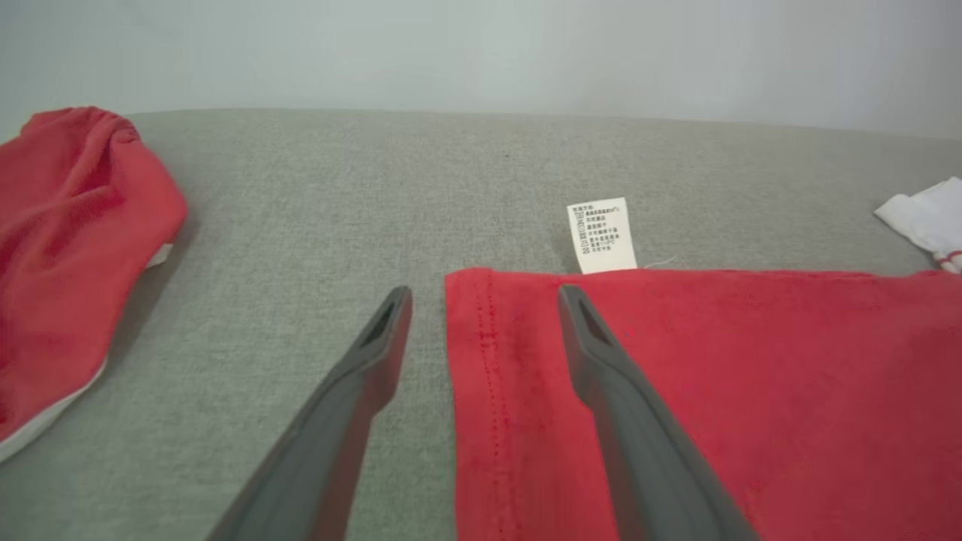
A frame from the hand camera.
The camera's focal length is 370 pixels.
1. quick one: does the red cloth seen at [92, 201] move right or left to get to the white label?
right
2. The white label wider than 0.01 m?
yes
